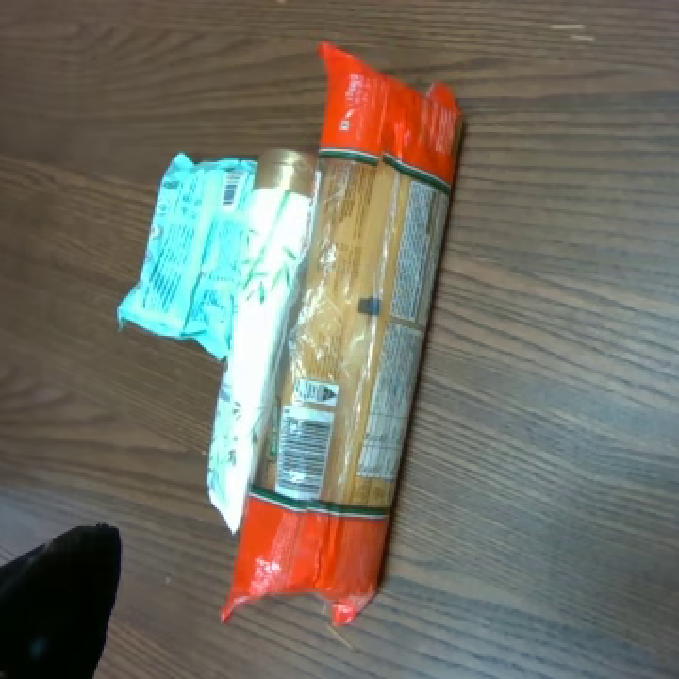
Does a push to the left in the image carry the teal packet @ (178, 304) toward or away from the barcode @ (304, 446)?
Away from
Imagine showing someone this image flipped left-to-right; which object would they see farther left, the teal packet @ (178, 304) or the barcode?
The barcode
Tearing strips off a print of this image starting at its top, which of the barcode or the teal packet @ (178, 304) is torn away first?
The teal packet
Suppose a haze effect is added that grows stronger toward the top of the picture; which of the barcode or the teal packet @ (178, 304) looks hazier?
The teal packet
